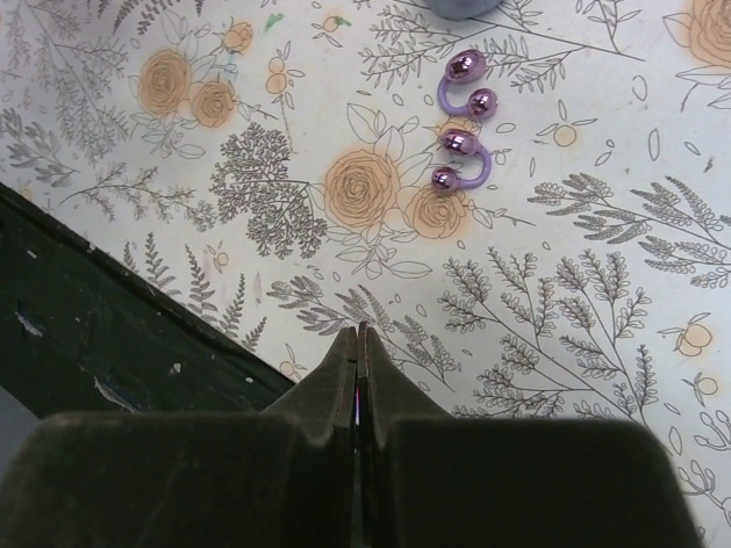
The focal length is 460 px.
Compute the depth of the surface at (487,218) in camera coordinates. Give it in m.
0.212 m

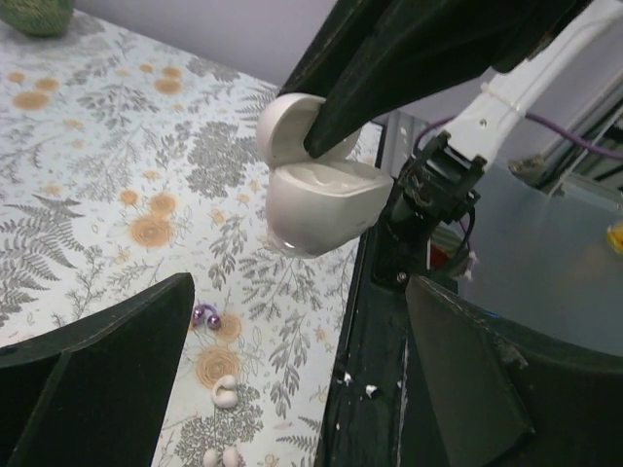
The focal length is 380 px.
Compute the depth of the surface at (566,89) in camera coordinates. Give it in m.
0.604 m

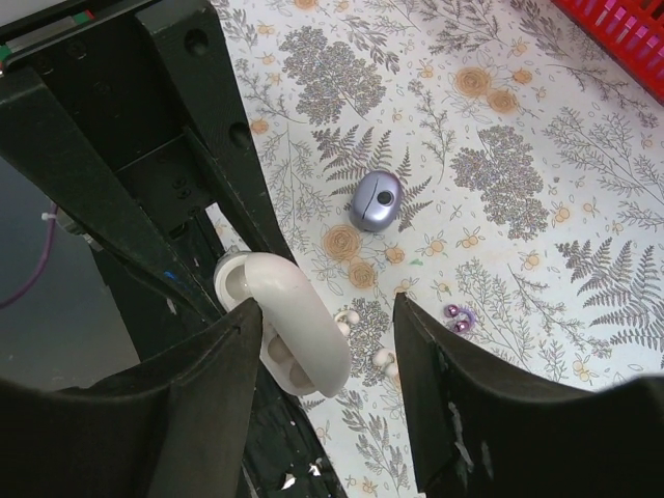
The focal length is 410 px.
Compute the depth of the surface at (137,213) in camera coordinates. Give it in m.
0.135 m

